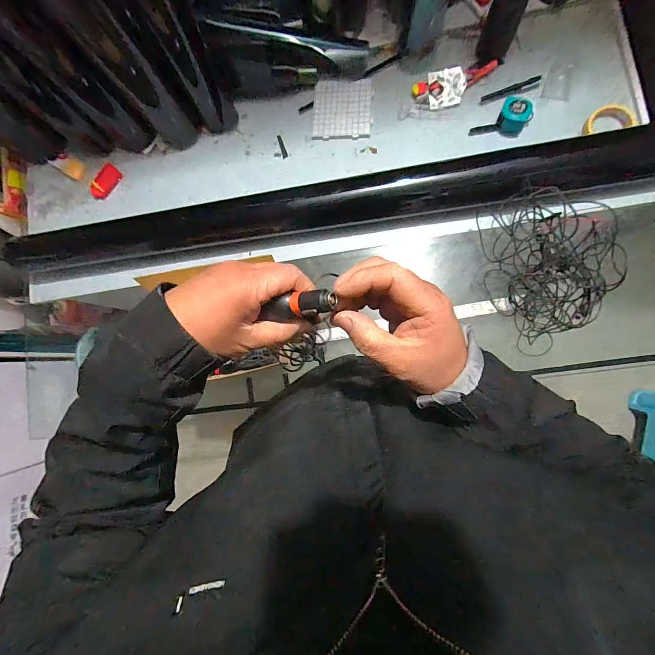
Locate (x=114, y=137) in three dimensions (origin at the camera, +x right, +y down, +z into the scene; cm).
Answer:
(-57.0, -50.8, 87.8)

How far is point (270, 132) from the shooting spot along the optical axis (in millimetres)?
855

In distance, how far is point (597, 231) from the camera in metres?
0.66

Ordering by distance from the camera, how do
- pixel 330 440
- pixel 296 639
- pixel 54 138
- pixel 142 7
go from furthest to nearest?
pixel 54 138, pixel 142 7, pixel 330 440, pixel 296 639

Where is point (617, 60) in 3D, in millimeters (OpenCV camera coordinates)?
(661, -609, 750)

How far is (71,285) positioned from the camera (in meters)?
0.96

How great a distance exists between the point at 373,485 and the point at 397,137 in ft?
2.70

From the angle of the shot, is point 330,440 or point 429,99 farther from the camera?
point 429,99

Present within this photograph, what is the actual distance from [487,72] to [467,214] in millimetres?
354

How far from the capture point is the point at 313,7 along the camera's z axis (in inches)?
28.86

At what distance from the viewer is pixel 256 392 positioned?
80.7 cm

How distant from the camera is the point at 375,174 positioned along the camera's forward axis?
0.82 meters

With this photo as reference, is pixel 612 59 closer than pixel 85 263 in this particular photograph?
Yes

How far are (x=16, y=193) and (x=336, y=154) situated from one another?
937 mm

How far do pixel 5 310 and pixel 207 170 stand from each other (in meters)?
1.30

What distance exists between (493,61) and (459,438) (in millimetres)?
913

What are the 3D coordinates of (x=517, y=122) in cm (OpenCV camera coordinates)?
(43.2, -46.4, 74.4)

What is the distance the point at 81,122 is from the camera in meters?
0.85

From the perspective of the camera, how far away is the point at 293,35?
76.2cm

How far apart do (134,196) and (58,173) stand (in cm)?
23.7

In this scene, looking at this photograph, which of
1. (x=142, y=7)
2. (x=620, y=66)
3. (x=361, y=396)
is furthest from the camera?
(x=620, y=66)

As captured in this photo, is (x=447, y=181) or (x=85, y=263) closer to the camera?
(x=447, y=181)

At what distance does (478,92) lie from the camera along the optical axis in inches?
30.73
